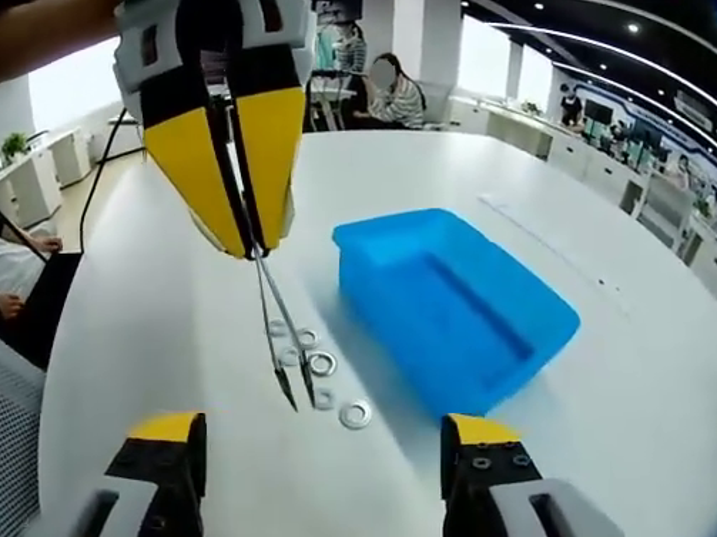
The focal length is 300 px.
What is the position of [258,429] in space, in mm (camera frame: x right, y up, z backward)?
(-56, -92, -148)

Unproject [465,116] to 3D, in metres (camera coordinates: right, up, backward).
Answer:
(1.165, 1.614, -2.773)

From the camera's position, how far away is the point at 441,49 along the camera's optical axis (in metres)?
3.209

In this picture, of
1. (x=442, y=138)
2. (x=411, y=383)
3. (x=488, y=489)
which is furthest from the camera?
(x=442, y=138)

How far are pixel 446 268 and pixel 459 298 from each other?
0.037 m

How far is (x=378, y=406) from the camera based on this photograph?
17.0 cm

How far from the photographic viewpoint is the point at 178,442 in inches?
3.90

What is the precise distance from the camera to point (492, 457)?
96 mm

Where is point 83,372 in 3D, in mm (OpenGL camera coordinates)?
(-205, -77, -146)

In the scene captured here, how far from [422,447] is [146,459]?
0.471ft

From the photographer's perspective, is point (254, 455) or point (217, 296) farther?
point (217, 296)

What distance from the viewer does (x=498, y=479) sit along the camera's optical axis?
0.082 meters

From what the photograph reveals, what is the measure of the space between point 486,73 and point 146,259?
5.368 m

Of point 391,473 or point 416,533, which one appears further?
point 391,473

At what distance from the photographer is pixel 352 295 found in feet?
0.757

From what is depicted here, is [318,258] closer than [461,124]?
Yes

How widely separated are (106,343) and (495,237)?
0.428 metres

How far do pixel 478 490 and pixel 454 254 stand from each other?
0.218 metres

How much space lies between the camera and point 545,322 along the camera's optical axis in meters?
0.196

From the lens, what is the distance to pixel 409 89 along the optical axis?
6.057 feet

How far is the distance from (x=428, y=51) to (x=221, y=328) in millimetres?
4271

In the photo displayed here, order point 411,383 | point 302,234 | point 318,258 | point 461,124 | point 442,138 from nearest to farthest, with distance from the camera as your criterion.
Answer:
point 411,383, point 318,258, point 302,234, point 442,138, point 461,124

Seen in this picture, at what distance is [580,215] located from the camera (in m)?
0.489
